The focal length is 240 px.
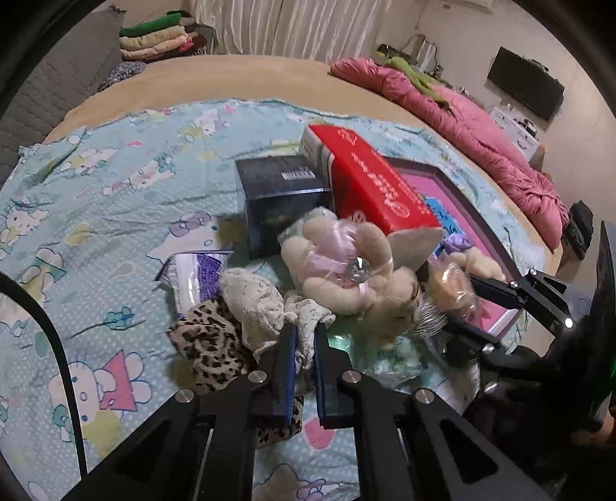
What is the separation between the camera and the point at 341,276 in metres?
0.141

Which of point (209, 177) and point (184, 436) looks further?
point (209, 177)

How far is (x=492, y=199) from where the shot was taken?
457mm

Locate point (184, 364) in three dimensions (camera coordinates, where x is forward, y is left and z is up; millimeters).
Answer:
(145, 88, -69)

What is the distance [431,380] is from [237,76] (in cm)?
94.3

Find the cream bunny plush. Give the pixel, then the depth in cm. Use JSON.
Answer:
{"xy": [358, 266], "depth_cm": 14.1}

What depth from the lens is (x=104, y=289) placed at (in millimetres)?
154

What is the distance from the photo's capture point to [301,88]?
0.601 meters

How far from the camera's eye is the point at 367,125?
0.502 metres

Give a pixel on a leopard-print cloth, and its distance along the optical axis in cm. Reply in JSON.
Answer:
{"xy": [210, 343], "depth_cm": 11.9}

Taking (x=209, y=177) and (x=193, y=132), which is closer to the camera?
(x=209, y=177)

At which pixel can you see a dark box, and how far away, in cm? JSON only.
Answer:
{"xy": [283, 200], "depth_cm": 18.6}

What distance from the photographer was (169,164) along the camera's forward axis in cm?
26.9

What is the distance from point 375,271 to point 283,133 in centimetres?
35.5

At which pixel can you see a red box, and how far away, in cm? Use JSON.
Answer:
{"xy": [374, 185], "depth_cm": 17.7}

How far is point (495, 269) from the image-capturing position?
0.202 metres

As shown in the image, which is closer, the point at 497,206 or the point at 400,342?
the point at 400,342

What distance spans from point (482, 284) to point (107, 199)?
1.387 ft

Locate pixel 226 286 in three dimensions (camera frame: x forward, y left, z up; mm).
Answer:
(140, 49, -10)

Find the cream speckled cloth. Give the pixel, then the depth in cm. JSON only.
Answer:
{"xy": [262, 305], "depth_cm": 13.0}

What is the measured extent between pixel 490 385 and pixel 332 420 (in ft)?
0.394

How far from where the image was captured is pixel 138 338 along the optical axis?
14.3cm

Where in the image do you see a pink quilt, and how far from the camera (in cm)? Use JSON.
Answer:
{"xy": [474, 143], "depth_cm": 61.0}
